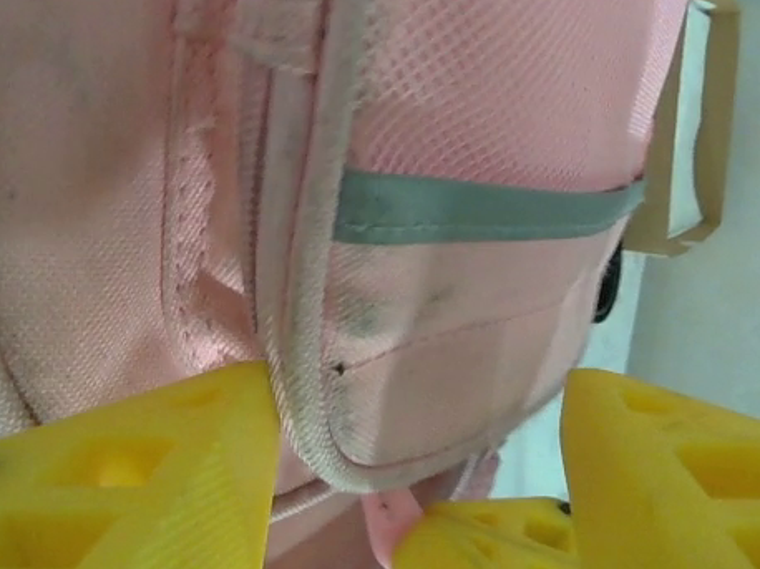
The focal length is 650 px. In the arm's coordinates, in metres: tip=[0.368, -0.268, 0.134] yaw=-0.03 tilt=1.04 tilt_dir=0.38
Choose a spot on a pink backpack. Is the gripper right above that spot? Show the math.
Pink backpack: at (161, 191)
Spot straight below the gripper: (361, 381)
Error right in the picture: about -0.015 m
Error up in the picture: about 0.030 m
Picture right, in the arm's axes = (cos(yaw), sin(yaw)) = (cos(-0.03), sin(-0.03)) = (1.000, -0.030)
Picture up, in the arm's axes = (-sin(yaw), cos(yaw)) = (0.030, 1.000)
Move = error right * picture right + error up * picture up = -0.015 * (1.000, -0.030) + 0.030 * (0.030, 1.000) = (-0.014, 0.030) m
Goal = tip + move = (0.368, -0.268) + (-0.014, 0.030) = (0.354, -0.238) m
Distance to move = sqrt((-0.014)^2 + 0.030^2) = 0.033 m
Lined up (within 0.02 m)? 0.033 >= 0.02, so no
